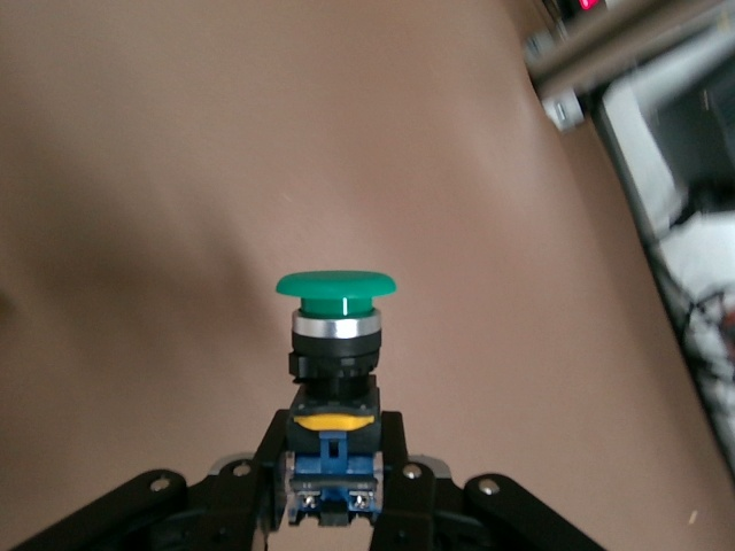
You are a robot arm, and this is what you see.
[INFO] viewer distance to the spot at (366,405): 13.6 cm
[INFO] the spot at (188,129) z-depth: 30.0 cm
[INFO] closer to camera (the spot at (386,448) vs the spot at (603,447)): the spot at (386,448)
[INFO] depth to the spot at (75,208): 28.2 cm
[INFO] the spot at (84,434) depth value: 28.7 cm
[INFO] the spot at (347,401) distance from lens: 13.8 cm
